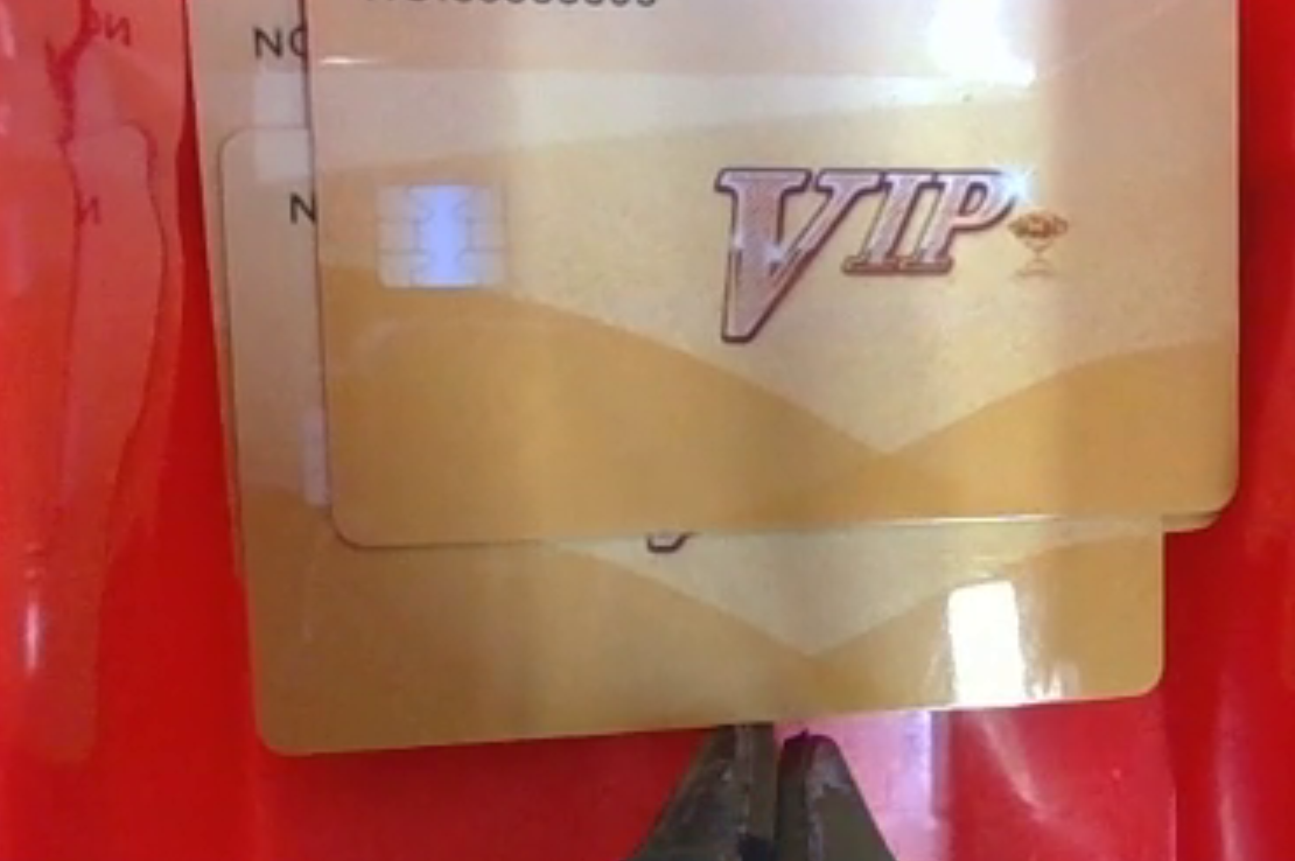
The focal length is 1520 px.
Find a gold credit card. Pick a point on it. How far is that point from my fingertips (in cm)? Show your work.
Where the fingertips would meet: pixel (770, 775), depth ≈ 14.9 cm
Gold credit card: pixel (782, 183), depth ≈ 13.3 cm
Forward = object depth - fingertip depth = 13.3 - 14.9 = -1.6 cm
Right of the fingertips ≈ 0.1 cm
Down from the fingertips ≈ -5.4 cm
Straight-line distance = sqrt(forward^2 + right^2 + down^2) = sqrt((-1.6)^2 + 0.1^2 + (-5.4)^2) = 5.6 cm
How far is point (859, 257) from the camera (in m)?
0.135
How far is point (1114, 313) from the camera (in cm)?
14.3
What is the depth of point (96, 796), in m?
0.092
